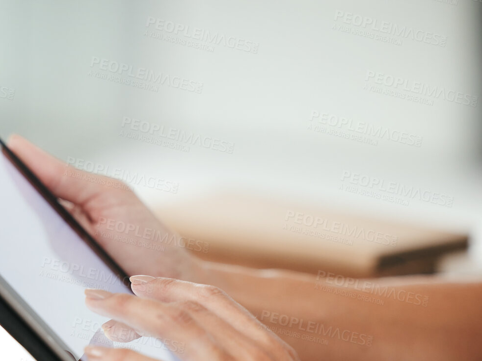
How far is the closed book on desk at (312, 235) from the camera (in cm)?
127.7
